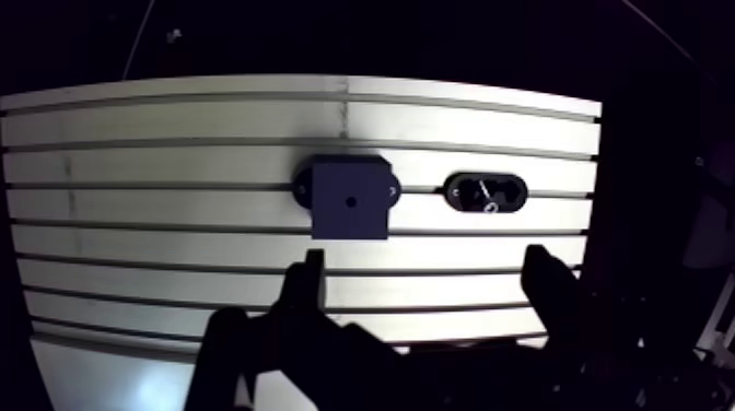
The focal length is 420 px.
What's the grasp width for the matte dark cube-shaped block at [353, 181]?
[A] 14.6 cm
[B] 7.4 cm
[B]
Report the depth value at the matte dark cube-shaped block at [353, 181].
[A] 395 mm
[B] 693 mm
[A]
